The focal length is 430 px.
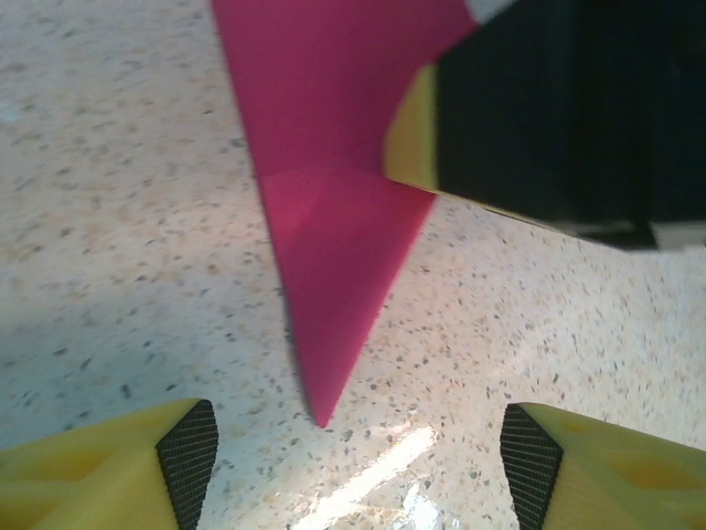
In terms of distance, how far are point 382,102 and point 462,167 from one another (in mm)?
73

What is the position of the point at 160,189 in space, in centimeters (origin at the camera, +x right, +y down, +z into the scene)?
(-6.8, -2.7, 15.2)

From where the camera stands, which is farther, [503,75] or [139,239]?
[139,239]

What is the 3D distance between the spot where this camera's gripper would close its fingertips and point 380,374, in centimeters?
7.9

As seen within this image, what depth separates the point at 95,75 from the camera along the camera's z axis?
15.1 cm

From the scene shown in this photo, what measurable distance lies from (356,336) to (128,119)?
114 mm

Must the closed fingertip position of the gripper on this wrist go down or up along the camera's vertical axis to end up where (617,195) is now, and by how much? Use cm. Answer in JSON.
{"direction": "up", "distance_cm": 4.9}

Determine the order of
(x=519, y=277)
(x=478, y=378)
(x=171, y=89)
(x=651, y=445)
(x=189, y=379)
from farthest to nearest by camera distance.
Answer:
(x=519, y=277)
(x=478, y=378)
(x=171, y=89)
(x=189, y=379)
(x=651, y=445)

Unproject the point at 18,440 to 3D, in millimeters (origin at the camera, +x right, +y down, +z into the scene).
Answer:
(-92, 48, 117)

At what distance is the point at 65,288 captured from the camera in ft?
0.431

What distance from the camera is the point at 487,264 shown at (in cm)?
21.1

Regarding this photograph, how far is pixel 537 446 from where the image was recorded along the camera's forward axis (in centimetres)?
7.5

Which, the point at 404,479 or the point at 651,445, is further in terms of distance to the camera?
the point at 404,479

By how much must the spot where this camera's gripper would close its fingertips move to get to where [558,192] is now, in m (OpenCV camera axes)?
(0.045, -0.050, 0.003)

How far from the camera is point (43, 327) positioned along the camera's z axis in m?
0.126

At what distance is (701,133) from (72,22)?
0.621ft

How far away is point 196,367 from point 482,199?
104mm

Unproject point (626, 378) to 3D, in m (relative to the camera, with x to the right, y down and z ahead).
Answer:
(0.151, 0.063, 0.235)

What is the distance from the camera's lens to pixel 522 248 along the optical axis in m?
0.225

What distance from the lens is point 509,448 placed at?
9.0 cm

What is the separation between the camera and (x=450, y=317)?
193 millimetres

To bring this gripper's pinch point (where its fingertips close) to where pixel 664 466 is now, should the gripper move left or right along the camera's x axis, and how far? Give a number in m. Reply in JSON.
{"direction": "right", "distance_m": 0.046}

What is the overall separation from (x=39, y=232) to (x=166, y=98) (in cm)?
6.6

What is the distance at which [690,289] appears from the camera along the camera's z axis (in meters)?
0.286

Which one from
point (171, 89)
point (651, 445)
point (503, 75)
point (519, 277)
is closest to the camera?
point (651, 445)

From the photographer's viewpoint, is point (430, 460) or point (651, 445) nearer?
point (651, 445)
